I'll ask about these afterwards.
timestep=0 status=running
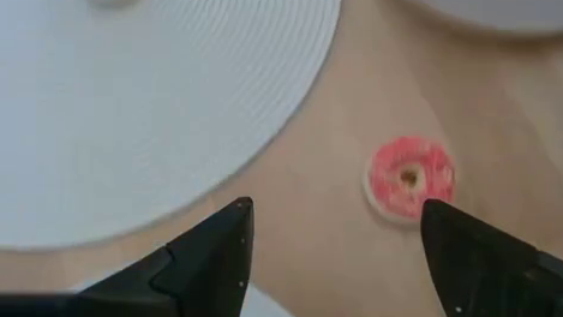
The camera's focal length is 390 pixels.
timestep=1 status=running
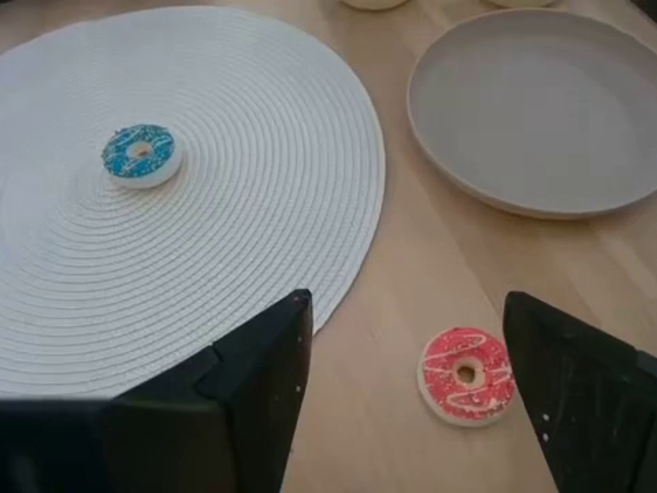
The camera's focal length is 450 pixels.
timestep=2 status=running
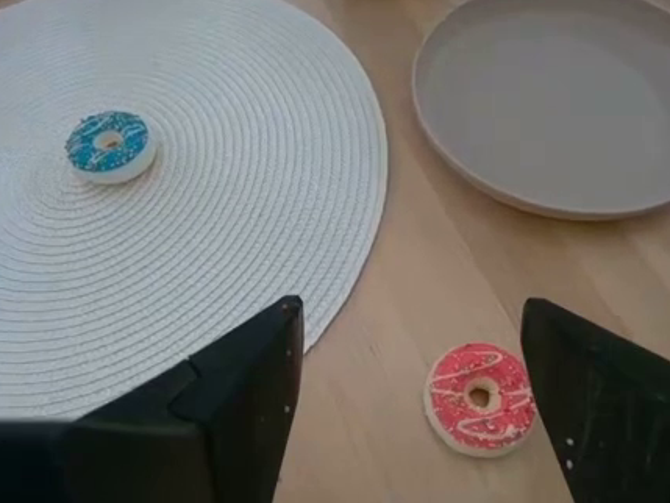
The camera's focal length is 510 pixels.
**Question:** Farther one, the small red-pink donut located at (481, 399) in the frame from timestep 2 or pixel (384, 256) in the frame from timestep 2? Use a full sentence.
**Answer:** Of the small red-pink donut located at (481, 399) in the frame from timestep 2 and pixel (384, 256) in the frame from timestep 2, the one farther from the camera is pixel (384, 256) in the frame from timestep 2.

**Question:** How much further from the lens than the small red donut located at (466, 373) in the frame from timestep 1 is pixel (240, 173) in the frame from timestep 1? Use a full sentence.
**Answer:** Along the viewing axis, pixel (240, 173) in the frame from timestep 1 lies beyond the small red donut located at (466, 373) in the frame from timestep 1 by 9.2 cm.

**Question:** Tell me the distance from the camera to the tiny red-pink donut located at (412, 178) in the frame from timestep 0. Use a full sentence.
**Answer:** The estimated depth of the tiny red-pink donut located at (412, 178) in the frame from timestep 0 from the camera is 20.3 cm.

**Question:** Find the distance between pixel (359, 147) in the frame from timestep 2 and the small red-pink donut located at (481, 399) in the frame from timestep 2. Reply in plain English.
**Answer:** Straight-line distance, pixel (359, 147) in the frame from timestep 2 to the small red-pink donut located at (481, 399) in the frame from timestep 2: 16.1 cm.

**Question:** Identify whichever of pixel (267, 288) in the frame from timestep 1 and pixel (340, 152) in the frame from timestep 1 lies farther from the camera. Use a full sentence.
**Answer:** From the camera's viewpoint, the farther of pixel (267, 288) in the frame from timestep 1 and pixel (340, 152) in the frame from timestep 1 is pixel (340, 152) in the frame from timestep 1.

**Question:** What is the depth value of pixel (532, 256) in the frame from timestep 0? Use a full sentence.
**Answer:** From where the picture was taken, pixel (532, 256) in the frame from timestep 0 is about 7.2 cm away.

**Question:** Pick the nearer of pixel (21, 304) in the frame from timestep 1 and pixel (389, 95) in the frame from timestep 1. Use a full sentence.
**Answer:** Pixel (21, 304) in the frame from timestep 1 and pixel (389, 95) in the frame from timestep 1 differ in depth, and the closer of them is pixel (21, 304) in the frame from timestep 1.

